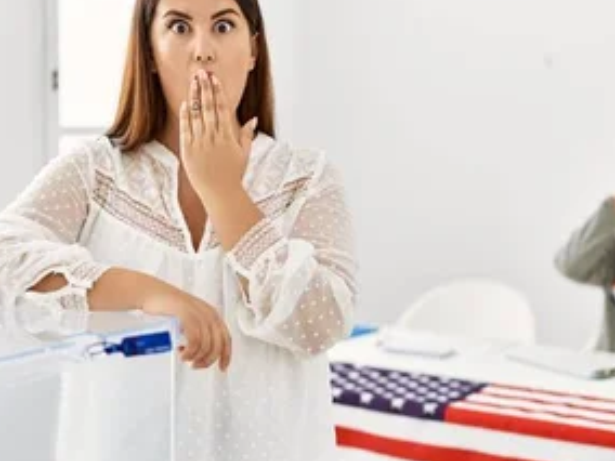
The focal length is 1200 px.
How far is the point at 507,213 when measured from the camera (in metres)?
4.23

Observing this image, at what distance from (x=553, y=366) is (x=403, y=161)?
1594 mm

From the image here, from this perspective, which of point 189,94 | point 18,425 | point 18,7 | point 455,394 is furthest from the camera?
point 18,7

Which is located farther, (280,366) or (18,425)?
(280,366)

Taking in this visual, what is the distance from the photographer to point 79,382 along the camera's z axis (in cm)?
113

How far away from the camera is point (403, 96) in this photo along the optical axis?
4.44m

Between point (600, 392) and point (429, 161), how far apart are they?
1.74 metres

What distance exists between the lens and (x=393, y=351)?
3.11 m

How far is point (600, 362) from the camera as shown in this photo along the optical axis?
120 inches

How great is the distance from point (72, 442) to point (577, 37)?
3.28 meters

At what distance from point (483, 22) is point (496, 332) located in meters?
1.16

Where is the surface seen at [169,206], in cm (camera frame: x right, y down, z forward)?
(-15, -3, 135)

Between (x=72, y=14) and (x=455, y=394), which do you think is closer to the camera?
(x=455, y=394)

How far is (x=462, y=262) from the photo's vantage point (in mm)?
4348

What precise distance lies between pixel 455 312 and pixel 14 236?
2689mm

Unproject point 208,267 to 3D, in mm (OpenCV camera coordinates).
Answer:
(-107, 40, 1298)

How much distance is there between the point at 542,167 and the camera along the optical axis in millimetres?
4163

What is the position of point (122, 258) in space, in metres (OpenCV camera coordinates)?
(-0.20, 0.03, 1.33)

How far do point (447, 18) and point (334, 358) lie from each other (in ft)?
5.76

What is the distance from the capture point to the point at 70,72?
12.0 feet

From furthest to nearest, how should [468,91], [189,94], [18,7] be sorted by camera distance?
[468,91] → [18,7] → [189,94]

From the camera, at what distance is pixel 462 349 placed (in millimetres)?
3211

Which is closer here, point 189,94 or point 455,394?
point 189,94
